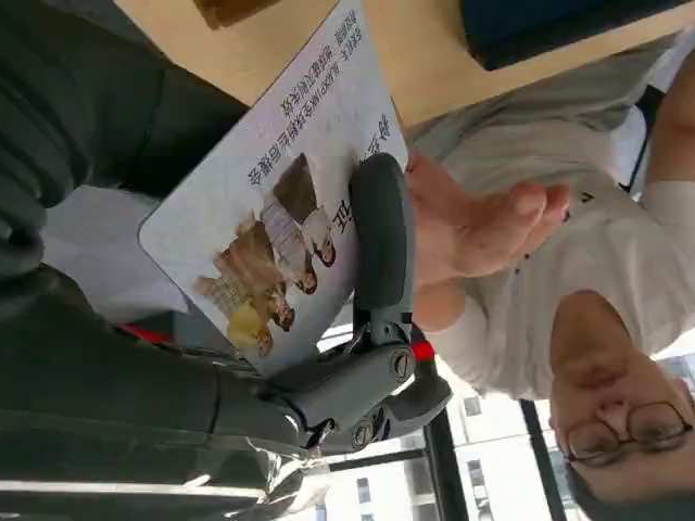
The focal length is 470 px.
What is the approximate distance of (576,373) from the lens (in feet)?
1.98

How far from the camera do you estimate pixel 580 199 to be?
0.73 m

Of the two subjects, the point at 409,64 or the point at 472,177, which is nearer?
the point at 409,64

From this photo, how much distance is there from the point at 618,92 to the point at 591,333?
1.469 ft

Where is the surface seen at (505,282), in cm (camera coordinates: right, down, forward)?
(24.7, 3.5, 72.3)

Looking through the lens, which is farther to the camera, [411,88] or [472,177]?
[472,177]

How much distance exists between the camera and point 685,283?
655mm

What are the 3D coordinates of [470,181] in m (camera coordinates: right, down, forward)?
(0.221, -0.140, 0.829)

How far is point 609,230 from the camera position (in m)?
0.69

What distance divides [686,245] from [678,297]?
79 mm

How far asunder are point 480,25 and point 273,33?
0.20 metres

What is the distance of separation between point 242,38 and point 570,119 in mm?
620

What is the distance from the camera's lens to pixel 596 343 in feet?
2.04

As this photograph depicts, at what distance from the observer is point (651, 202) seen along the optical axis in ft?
2.31

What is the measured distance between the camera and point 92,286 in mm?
2539

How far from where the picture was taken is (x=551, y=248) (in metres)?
0.71

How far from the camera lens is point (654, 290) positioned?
661mm

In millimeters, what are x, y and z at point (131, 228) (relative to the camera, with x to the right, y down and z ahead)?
(-930, -138, 2074)

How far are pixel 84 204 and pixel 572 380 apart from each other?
1.86 meters

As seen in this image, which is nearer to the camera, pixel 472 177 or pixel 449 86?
pixel 449 86
